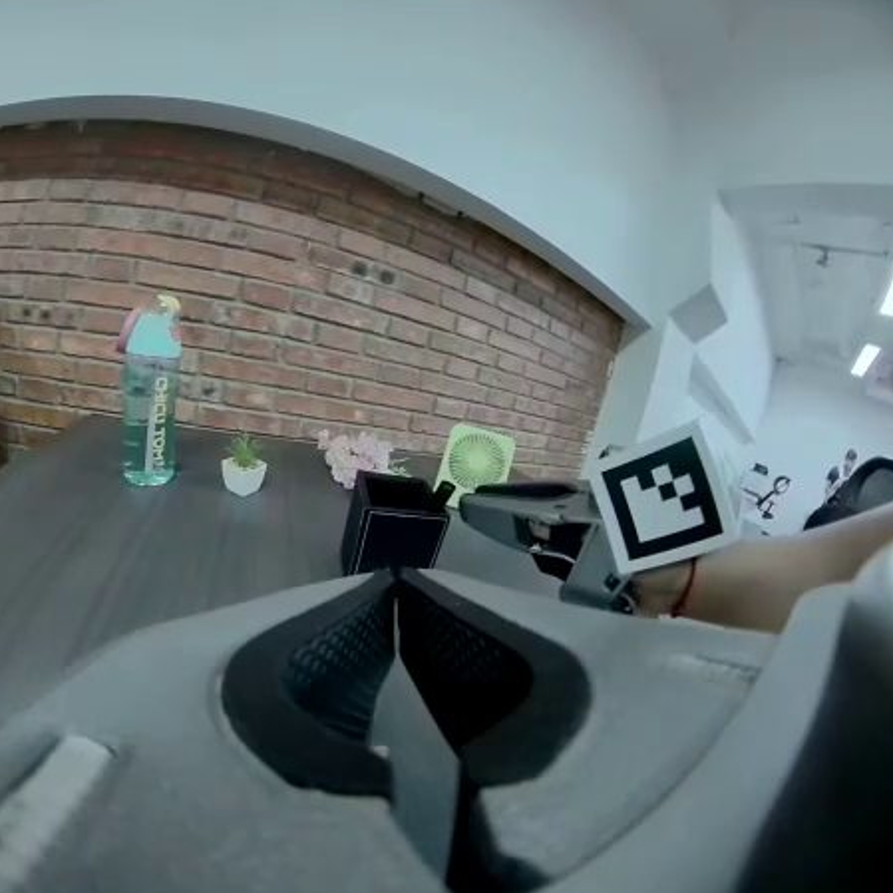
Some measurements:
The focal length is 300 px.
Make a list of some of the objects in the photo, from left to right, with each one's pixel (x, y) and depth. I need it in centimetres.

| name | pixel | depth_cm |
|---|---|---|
| teal water bottle | [150, 343] | 32.7 |
| small potted plant | [243, 470] | 42.9 |
| pink flower | [347, 456] | 56.6 |
| black pen holder | [392, 522] | 28.6 |
| green fan | [474, 456] | 59.8 |

